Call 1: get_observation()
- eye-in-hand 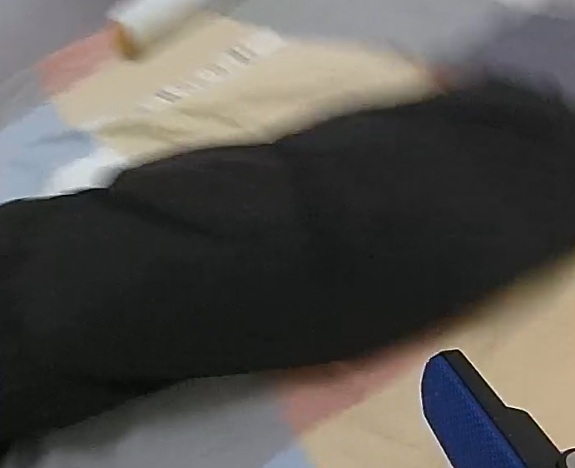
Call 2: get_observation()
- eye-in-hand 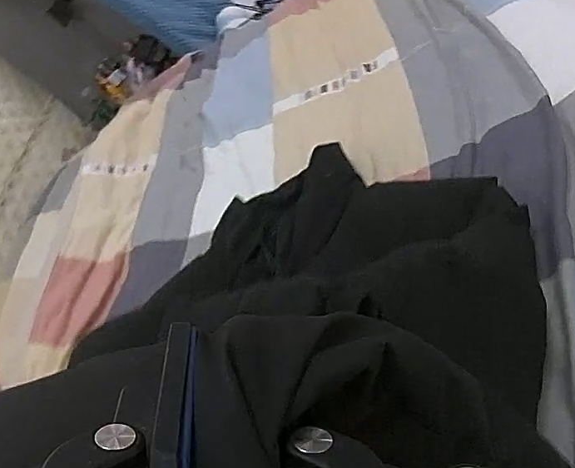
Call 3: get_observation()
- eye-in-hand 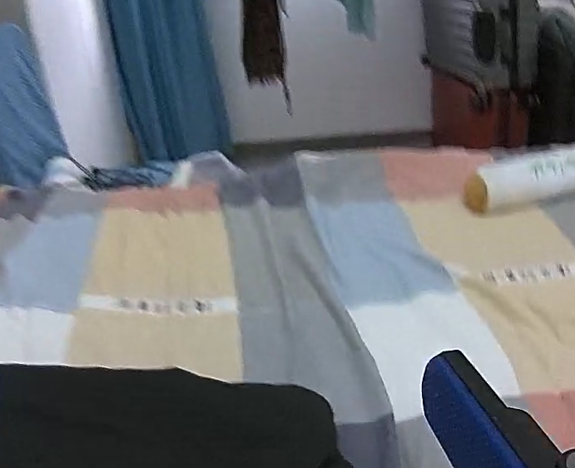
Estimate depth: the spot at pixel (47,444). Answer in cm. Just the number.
33.0

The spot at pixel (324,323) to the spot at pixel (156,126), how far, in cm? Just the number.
172.2

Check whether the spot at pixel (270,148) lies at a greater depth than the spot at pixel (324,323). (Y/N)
Y

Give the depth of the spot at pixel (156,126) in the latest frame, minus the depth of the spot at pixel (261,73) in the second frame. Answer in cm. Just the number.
124.9

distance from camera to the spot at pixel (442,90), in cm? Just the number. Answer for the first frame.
29.3

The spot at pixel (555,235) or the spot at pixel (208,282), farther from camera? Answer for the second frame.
spot at pixel (208,282)

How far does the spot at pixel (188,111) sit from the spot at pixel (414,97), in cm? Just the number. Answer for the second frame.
53.9

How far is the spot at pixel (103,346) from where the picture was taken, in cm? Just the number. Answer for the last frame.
61.6

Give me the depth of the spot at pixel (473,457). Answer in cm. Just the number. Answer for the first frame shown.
9.0

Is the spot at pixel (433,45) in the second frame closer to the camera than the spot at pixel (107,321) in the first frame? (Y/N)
N

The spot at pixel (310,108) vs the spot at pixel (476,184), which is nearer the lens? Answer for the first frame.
spot at pixel (476,184)

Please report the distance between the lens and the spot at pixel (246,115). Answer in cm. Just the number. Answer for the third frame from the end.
41.8

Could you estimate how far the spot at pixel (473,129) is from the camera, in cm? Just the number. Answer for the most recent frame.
181.9

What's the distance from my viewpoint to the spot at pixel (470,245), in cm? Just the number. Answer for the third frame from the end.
22.4

